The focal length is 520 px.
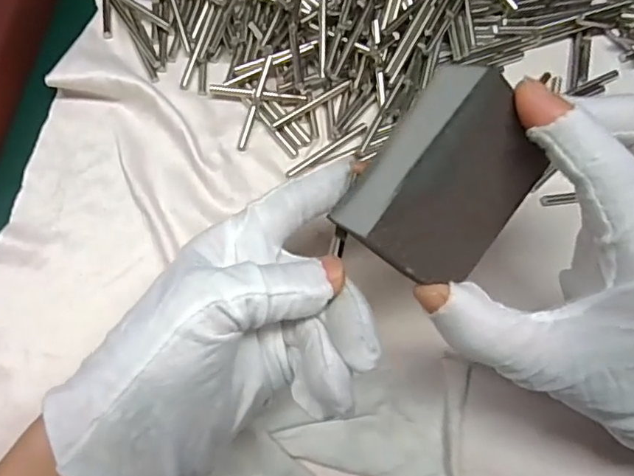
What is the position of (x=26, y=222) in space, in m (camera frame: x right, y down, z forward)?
(-0.151, -0.008, 0.248)

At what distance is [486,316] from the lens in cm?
19.4

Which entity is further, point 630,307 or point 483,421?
point 483,421

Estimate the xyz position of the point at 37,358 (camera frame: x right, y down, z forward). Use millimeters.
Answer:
(-134, 58, 234)

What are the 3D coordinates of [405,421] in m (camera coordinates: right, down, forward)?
(0.036, 0.081, 0.252)

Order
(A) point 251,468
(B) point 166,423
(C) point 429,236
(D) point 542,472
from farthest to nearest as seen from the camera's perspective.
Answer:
(D) point 542,472, (A) point 251,468, (C) point 429,236, (B) point 166,423

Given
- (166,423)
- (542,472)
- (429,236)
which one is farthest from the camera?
(542,472)

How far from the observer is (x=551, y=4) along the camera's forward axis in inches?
13.26

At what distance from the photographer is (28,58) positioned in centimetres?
27.0

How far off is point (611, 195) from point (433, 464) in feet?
0.45

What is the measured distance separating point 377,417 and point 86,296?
0.15 metres

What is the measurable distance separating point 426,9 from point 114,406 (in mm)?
269

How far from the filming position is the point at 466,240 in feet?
0.66

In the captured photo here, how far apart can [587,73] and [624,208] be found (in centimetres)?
18.5

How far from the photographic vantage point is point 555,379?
203 millimetres

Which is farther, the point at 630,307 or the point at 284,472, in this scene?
the point at 284,472

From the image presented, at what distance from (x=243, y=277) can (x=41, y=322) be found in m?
0.13

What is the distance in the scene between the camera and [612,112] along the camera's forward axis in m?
0.19

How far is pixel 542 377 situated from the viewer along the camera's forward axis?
0.20 meters

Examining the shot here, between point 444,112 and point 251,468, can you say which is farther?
point 251,468

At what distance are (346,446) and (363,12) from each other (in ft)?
0.74

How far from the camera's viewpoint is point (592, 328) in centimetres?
19.4

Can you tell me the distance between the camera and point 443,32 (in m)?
0.31
